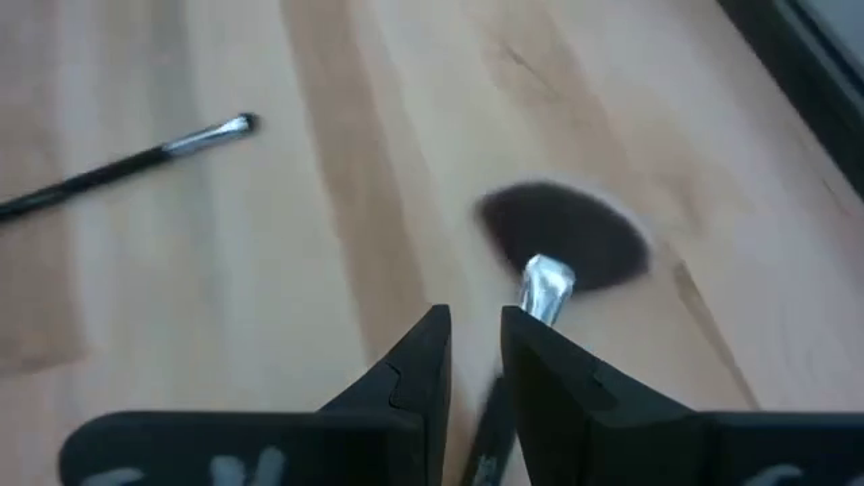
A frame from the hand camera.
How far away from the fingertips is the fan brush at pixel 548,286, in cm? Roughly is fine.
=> 7 cm
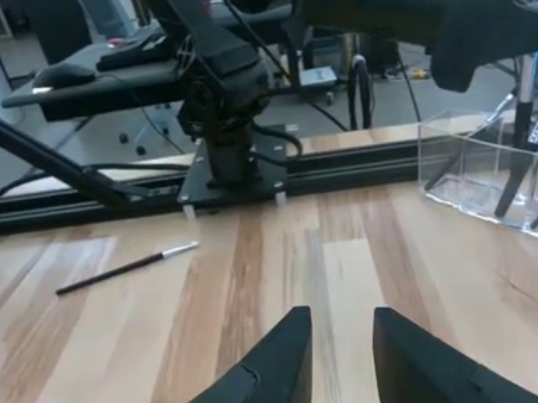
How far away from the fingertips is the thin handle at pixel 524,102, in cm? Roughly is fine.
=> 38 cm
